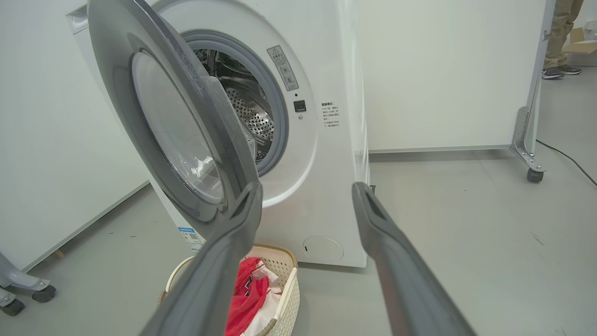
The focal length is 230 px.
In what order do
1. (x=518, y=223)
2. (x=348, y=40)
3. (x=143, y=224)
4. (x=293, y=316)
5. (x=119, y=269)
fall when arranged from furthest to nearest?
(x=143, y=224), (x=119, y=269), (x=518, y=223), (x=293, y=316), (x=348, y=40)

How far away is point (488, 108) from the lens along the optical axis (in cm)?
90.2

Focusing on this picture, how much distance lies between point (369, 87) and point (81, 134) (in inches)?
54.33

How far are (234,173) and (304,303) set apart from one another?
1.564ft

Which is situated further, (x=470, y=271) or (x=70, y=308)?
(x=70, y=308)

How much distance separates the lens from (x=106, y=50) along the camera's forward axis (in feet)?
1.074

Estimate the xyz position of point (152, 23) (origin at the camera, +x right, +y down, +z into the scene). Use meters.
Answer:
(-0.137, -0.135, 0.215)

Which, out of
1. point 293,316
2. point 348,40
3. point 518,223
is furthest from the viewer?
point 518,223

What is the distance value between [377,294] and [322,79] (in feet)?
1.699

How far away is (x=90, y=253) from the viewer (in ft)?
3.308

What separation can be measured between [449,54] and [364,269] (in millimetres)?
834

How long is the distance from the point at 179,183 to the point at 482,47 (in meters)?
1.085

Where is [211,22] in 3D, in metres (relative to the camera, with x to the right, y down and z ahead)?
(-0.144, -0.245, 0.392)

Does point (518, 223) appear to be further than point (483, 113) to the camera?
No

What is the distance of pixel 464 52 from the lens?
2.718 feet

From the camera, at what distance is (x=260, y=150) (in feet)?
1.837

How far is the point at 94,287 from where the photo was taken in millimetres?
809

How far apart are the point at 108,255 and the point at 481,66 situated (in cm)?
168.9

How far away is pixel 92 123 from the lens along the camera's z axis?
1.137m

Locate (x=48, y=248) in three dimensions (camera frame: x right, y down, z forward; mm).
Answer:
(-1099, 372, 969)

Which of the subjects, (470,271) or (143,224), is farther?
(143,224)

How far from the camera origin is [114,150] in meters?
1.235

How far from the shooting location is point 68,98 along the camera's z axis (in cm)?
104.1
